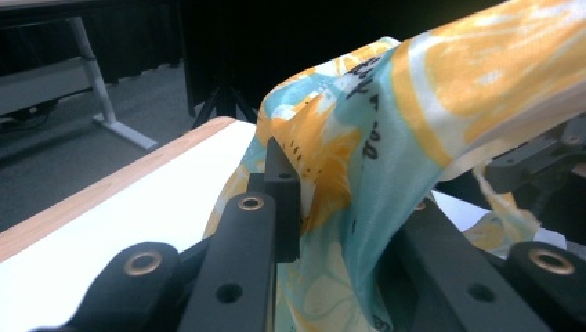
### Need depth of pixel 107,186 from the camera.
~421 mm

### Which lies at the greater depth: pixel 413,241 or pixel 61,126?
pixel 61,126

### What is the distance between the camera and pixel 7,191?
~1285 mm

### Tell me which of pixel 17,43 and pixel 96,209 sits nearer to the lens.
pixel 96,209

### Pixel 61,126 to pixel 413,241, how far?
~2134 mm

